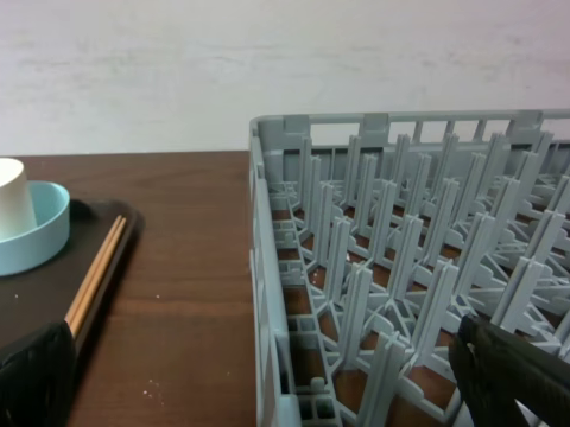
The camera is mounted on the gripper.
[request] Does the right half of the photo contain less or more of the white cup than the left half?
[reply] less
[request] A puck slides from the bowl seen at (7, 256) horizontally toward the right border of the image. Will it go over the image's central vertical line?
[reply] yes
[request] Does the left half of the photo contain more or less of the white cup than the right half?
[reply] more
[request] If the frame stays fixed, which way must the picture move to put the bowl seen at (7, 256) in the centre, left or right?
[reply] right
